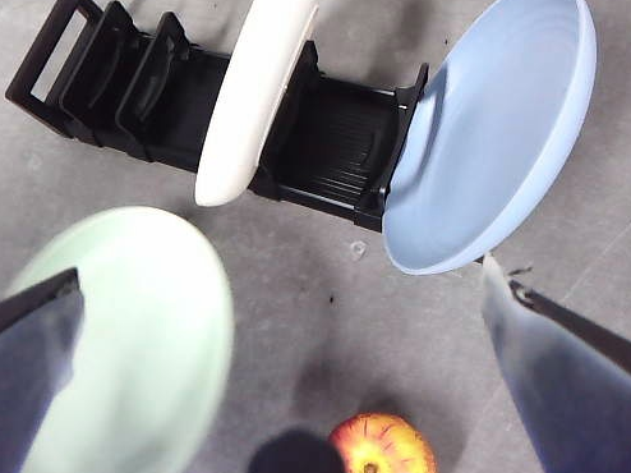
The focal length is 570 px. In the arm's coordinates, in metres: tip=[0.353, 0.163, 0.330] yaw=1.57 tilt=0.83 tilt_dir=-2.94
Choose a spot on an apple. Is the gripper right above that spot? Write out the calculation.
Apple: at (378, 446)
Going straight down, the gripper lands at: (376, 392)
Offset right in the image ≈ 0.003 m
Offset up in the image ≈ -0.034 m
Image right, in the arm's axes = (cos(yaw), sin(yaw)) = (cos(1.57), sin(1.57)) = (0.001, 1.000)
Image up, in the arm's axes = (-sin(yaw), cos(yaw)) = (-1.000, 0.001)
Move = offset right * image right + offset up * image up = 0.003 * (0.001, 1.000) + (-0.034) * (-1.000, 0.001) = (0.034, 0.003) m
Target = tip + move = (0.353, 0.163) + (0.034, 0.003) = (0.387, 0.166) m
Length of the move = sqrt(0.034^2 + 0.003^2) = 0.034 m
Lined up (within 0.02 m)? 0.034 >= 0.02, so no
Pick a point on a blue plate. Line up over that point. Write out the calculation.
Blue plate: at (496, 127)
Going straight down, the gripper lands at: (376, 392)
Offset right in the image ≈ 0.090 m
Offset up in the image ≈ 0.152 m
Image right, in the arm's axes = (cos(yaw), sin(yaw)) = (cos(1.57), sin(1.57)) = (0.001, 1.000)
Image up, in the arm's axes = (-sin(yaw), cos(yaw)) = (-1.000, 0.001)
Move = offset right * image right + offset up * image up = 0.090 * (0.001, 1.000) + 0.152 * (-1.000, 0.001) = (-0.152, 0.090) m
Target = tip + move = (0.353, 0.163) + (-0.152, 0.090) = (0.201, 0.253) m
Length of the move = sqrt((-0.152)^2 + 0.090^2) = 0.177 m
Lined up already (within 0.02 m)? 0.177 >= 0.02, so no
